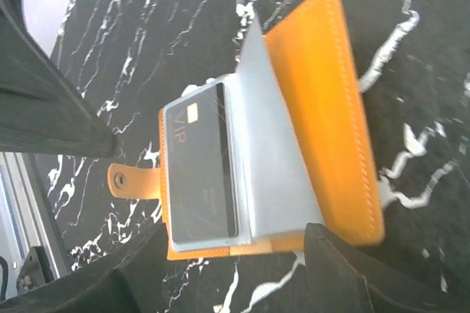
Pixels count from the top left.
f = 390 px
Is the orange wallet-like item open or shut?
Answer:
It is partly open, with its flaps spread apart.
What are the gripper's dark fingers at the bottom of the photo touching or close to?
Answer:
They are at the lower edge of an orange wallet-like item, though it isn't clear whether they are gripping it.
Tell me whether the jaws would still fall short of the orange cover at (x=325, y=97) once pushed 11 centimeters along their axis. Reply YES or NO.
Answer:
NO
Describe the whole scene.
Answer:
An orange wallet-like item with a pale grey lining stands on a black surface with white marble-like veins. A dark card marked "VIP" sits inside it, and a small strap with a snap sticks out to the left. Dark, blurry gripper parts show at the left and bottom of the view.
